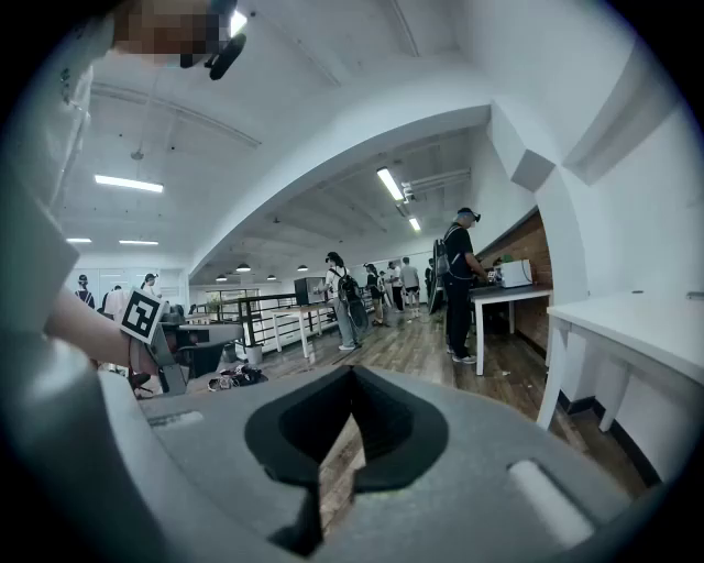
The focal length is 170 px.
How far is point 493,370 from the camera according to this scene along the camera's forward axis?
122.4cm

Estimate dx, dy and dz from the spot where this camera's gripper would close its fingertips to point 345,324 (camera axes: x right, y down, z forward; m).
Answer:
(-0.117, 0.616, 2.541)

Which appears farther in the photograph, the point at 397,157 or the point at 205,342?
the point at 397,157

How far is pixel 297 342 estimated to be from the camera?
3.21 meters

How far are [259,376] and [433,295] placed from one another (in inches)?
86.02

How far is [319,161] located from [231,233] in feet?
7.07

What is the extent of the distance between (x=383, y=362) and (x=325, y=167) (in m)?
2.32

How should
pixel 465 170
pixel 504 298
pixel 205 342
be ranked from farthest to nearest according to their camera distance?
pixel 465 170, pixel 504 298, pixel 205 342

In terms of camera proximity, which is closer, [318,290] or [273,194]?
[273,194]

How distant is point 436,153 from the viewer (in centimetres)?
234.4

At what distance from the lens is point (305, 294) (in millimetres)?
2823

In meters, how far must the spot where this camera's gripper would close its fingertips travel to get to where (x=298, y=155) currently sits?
2.15

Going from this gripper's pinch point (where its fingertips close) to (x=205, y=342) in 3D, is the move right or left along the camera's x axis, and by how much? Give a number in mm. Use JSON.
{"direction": "left", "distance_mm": 200}

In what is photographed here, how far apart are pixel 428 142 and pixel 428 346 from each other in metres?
3.17

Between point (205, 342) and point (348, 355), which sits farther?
point (348, 355)

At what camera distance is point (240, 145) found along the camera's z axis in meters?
1.76

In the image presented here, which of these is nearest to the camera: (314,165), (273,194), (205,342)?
(205,342)

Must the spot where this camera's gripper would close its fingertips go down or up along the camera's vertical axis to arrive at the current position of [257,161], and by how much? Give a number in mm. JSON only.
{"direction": "up", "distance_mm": 1846}

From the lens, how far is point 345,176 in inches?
110.68

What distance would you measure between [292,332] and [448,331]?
290.5 cm

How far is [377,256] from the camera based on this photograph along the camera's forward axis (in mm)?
5455

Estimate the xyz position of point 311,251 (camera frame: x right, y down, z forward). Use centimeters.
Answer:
(-149.1, -116.4, 576.8)

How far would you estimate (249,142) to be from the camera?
5.776 feet

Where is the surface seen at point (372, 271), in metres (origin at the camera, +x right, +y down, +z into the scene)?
(0.500, -0.340, 4.390)

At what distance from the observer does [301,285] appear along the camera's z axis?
2.86m

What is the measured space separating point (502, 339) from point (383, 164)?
337.2 cm

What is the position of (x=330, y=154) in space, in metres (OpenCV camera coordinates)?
(-0.219, -1.229, 1.335)
